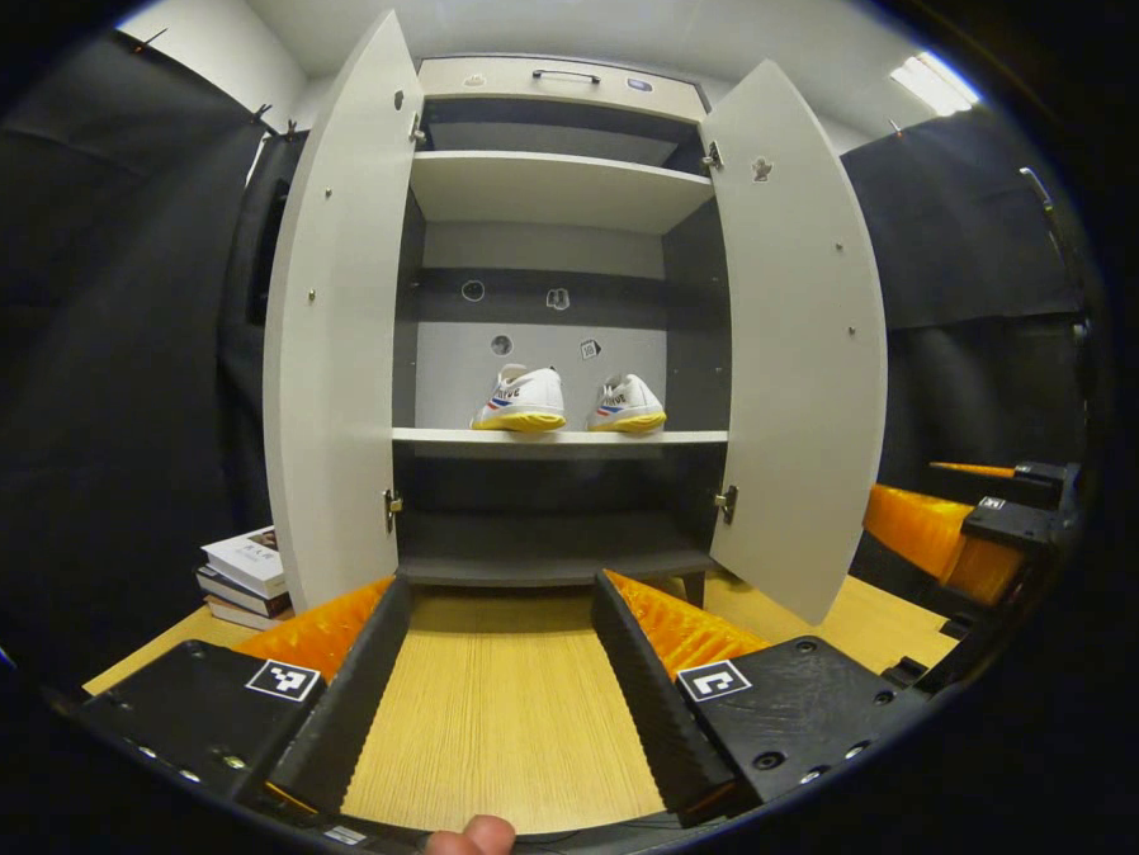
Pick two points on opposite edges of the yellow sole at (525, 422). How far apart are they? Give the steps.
Actual size ~ 12.0 cm
Opposite edges: (476, 422), (566, 422)
Size in pixels = 566 - 476 = 90 px
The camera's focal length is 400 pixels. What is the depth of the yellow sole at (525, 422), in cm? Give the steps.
Depth = focal length * actual size / size in pixels = 400 * 12.0 / 90 = 53.3 cm
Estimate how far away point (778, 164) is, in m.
0.328
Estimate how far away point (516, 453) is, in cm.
76.2
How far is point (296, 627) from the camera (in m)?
0.094
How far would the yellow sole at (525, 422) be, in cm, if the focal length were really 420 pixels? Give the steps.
Depth = focal length * actual size / size in pixels = 420 * 12.0 / 90 = 56.0 cm
